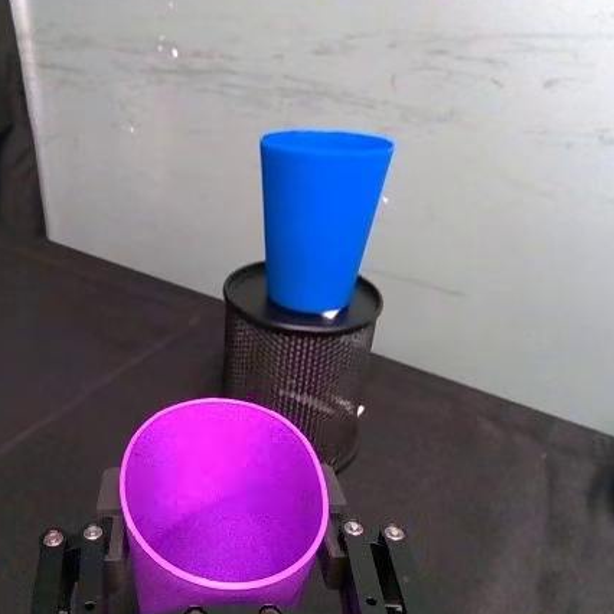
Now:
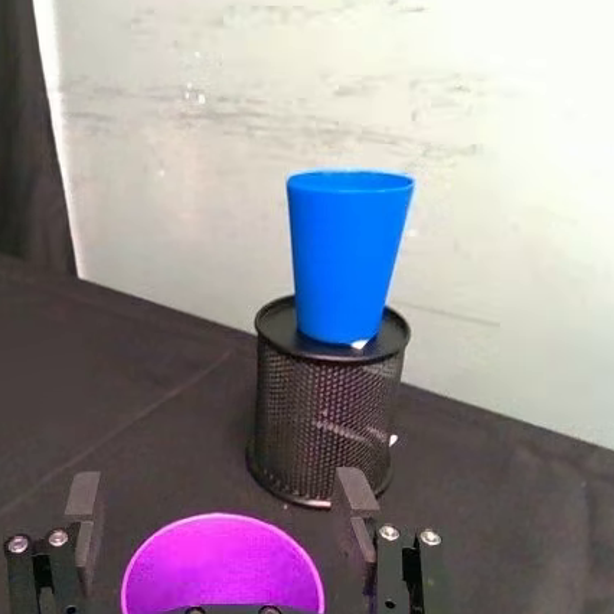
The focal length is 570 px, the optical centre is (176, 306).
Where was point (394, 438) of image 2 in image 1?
[361, 410]
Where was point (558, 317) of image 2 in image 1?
[524, 289]
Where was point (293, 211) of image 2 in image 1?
[266, 173]
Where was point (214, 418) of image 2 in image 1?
[179, 386]
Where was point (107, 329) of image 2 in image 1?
[71, 292]
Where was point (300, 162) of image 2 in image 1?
[274, 122]
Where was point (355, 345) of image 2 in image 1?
[326, 314]
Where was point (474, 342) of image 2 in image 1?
[441, 311]
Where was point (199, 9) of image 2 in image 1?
out of view
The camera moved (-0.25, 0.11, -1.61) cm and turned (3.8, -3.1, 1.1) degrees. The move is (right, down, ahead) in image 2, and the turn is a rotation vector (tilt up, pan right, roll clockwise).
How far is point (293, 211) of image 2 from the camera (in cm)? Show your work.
Same point in image 1: (266, 173)
Lens distortion: small
Without the rotation = (266, 173) rotated by (-3.8, 3.1, -1.1) degrees = (294, 209)
Disparity in y = 209 - 211 = -2 px, too small to triangulate
Estimated depth ~ 28.6 cm
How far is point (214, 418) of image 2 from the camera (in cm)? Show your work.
Same point in image 1: (179, 386)
Lens distortion: small
Without the rotation = (179, 386) rotated by (-3.8, 3.1, -1.1) degrees = (212, 425)
Disparity in y = 425 - 418 = 7 px, too small to triangulate
Estimated depth ~ 40.6 cm
